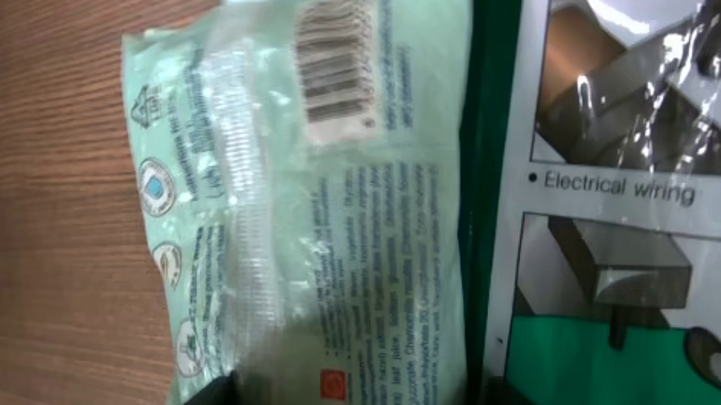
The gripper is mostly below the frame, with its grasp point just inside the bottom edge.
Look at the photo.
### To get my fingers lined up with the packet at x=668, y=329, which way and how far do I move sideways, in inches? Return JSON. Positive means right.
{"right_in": 1.9}

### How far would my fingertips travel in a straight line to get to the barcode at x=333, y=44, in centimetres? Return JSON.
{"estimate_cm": 6.6}

